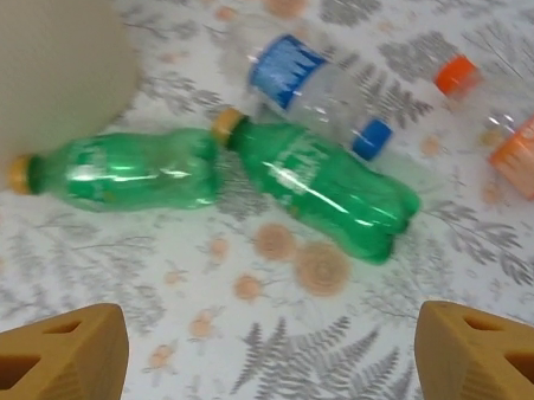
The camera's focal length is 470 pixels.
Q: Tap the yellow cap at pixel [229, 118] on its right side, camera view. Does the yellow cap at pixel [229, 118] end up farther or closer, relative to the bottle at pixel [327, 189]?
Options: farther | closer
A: farther
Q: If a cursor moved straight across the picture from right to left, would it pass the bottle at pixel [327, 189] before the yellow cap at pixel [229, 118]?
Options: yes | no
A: yes
